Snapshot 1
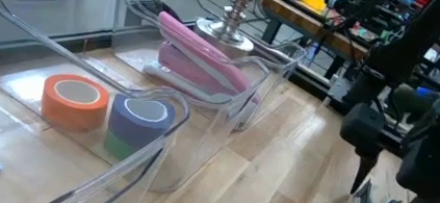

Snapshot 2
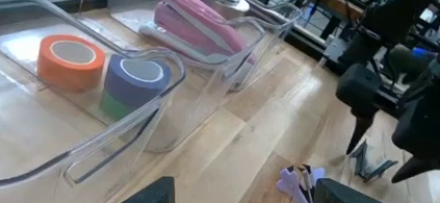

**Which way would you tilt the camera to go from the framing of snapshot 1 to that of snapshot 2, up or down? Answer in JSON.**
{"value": "down"}

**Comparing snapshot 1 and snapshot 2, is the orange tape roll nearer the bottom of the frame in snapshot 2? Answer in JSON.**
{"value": "no"}

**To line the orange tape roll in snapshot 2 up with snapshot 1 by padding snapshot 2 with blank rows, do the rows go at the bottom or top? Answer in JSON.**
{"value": "top"}

